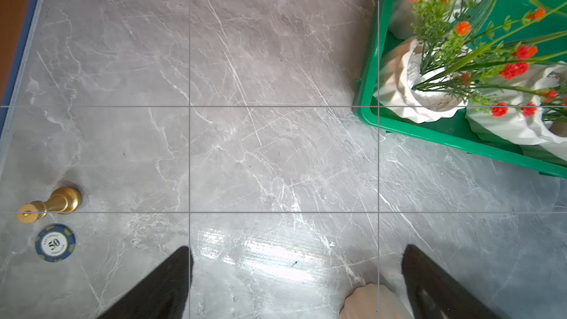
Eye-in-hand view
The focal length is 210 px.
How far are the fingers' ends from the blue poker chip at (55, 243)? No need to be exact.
13 inches
